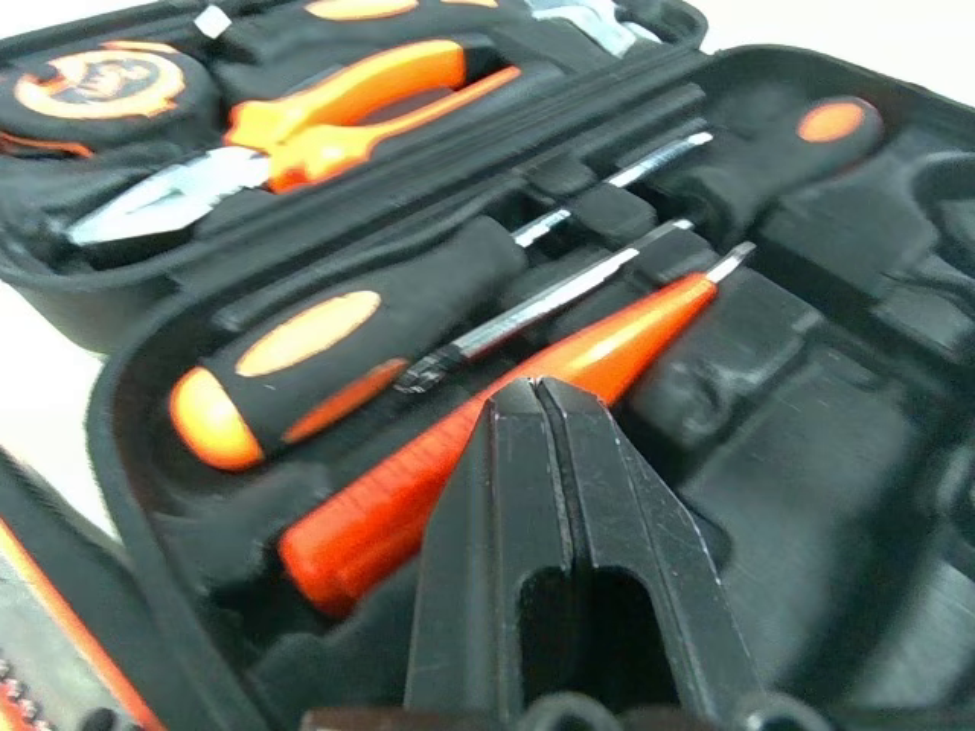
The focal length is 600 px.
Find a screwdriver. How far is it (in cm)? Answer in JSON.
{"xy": [326, 354], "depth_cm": 11.2}
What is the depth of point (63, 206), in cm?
14.2
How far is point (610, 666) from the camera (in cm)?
6.1
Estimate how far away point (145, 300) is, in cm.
12.4
